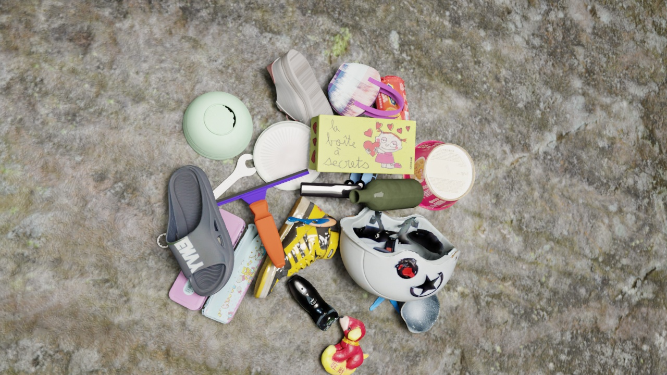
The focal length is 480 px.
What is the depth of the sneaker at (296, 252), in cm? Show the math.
Opposite edges: (314, 203), (257, 298)
Real span parallel to the image plane ≈ 23.9 cm
Span in the image = √((314 - 257)² + (298 - 203)²) = 111 px
Depth = focal length · real span / span in the image = 480 · 23.9 / 111 = 103.4 cm
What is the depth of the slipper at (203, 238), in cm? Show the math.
Opposite edges: (172, 173), (217, 292)
Real span parallel to the image plane ≈ 24.9 cm
Span in the image = √((217 - 172)² + (292 - 173)²) = 127 px
Depth = focal length · real span / span in the image = 480 · 24.9 / 127 = 94.1 cm
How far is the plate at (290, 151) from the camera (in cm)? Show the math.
Opposite edges: (287, 120), (287, 190)
Real span parallel to the image plane ≈ 15.5 cm
Span in the image = 190 - 120 = 70 px
Depth = focal length · real span / span in the image = 480 · 15.5 / 70 = 106.3 cm
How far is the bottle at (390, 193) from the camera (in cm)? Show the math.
Opposite edges: (349, 194), (423, 194)
Real span parallel to the image plane ≈ 16.6 cm
Span in the image = 423 - 349 = 74 px
Depth = focal length · real span / span in the image = 480 · 16.6 / 74 = 107.7 cm
